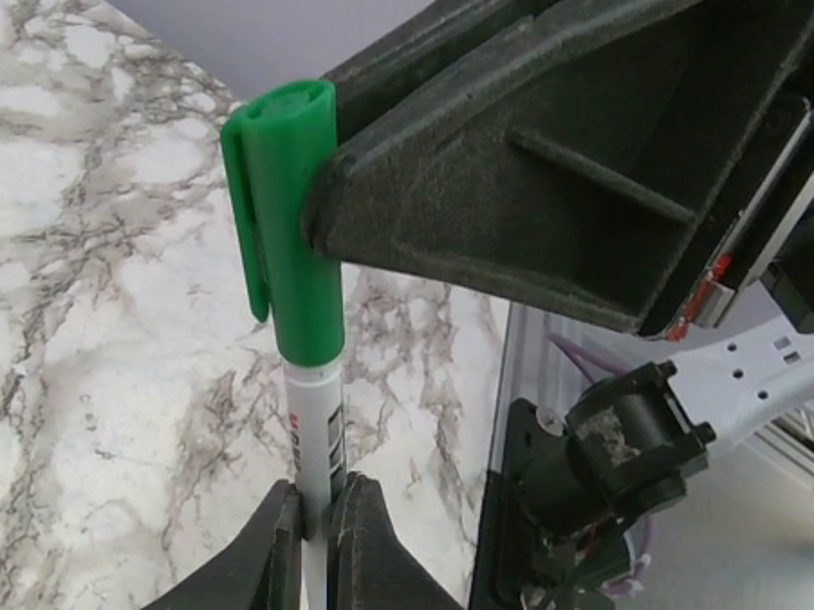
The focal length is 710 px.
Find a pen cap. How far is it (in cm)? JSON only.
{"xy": [280, 138], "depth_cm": 8.4}
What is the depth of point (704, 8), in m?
0.117
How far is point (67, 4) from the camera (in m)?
0.579
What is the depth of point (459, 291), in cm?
66.2
